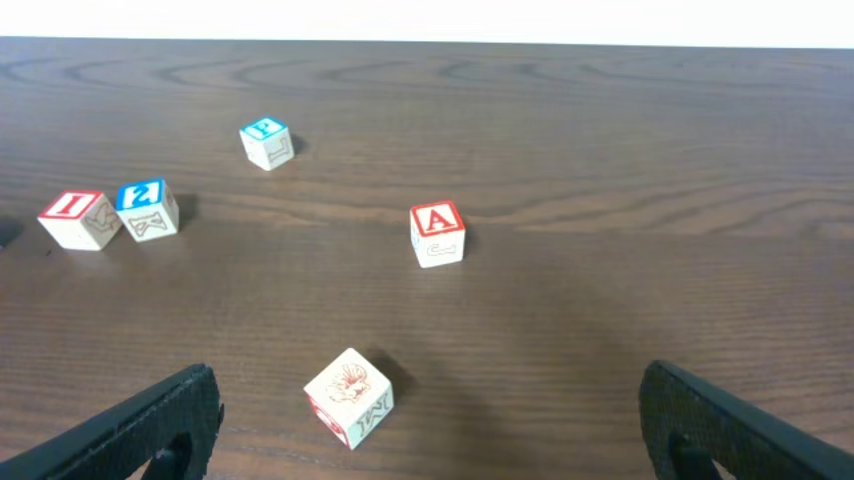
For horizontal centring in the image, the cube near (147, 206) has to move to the right.
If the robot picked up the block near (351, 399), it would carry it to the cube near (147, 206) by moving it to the left in the frame.
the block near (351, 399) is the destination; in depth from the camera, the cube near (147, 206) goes closer
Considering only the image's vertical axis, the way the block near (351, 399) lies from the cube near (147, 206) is down.
